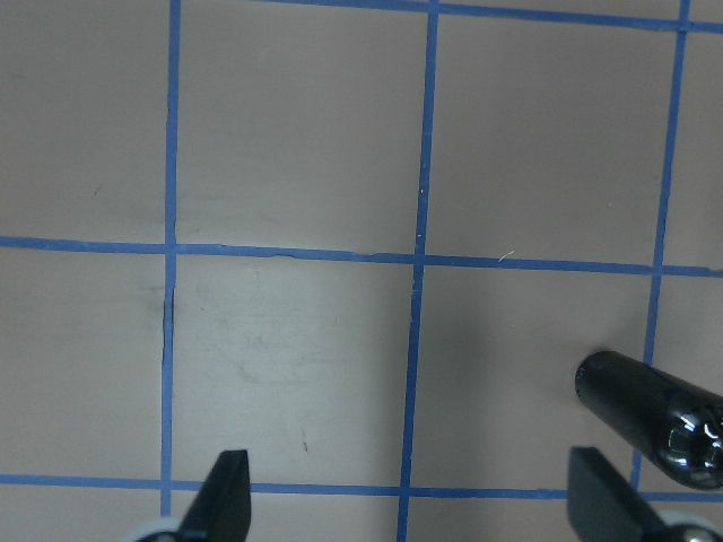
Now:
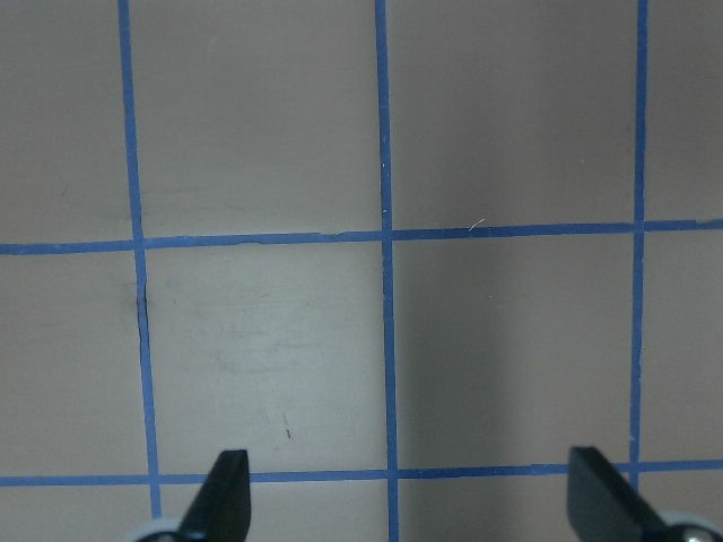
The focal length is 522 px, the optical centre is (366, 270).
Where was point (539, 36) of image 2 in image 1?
[581, 81]
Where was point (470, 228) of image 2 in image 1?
[500, 259]
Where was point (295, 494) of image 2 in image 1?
[307, 506]
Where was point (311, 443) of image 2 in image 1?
[327, 457]
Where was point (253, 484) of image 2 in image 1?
[263, 492]
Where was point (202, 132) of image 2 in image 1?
[245, 143]
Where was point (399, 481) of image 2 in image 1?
[410, 499]
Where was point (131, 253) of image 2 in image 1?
[162, 257]
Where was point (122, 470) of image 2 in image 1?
[134, 474]
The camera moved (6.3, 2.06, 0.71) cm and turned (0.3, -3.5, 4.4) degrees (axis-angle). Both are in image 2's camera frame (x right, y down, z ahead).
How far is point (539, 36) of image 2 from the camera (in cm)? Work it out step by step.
In image 1: (581, 81)
Lens distortion: small
Corrected for the turn = (581, 81) rotated by (-0.3, 3.5, -4.4) degrees = (603, 62)
Parallax in x = 603 − 539 = 64 px
Pixels from centre = 603 − 366 = 237 px
Depth = (focal length × move right − pixels from centre × move ahead) ÷ parallax = (522 × 6.3 − 237 × 0.71) ÷ 64 = (3288.6 − 168.27) ÷ 64 = 3120.33 ÷ 64 = 48.8 cm
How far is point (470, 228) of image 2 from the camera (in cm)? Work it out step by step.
In image 1: (500, 259)
Lens distortion: small
Corrected for the turn = (500, 259) rotated by (-0.3, 3.5, -4.4) degrees = (533, 250)
Parallax in x = 533 − 470 = 63 px
Pixels from centre = 533 − 366 = 167 px
Depth = (focal length × move right − pixels from centre × move ahead) ÷ parallax = (522 × 6.3 − 167 × 0.71) ÷ 63 = (3288.6 − 118.57) ÷ 63 = 3170.03 ÷ 63 = 50.3 cm
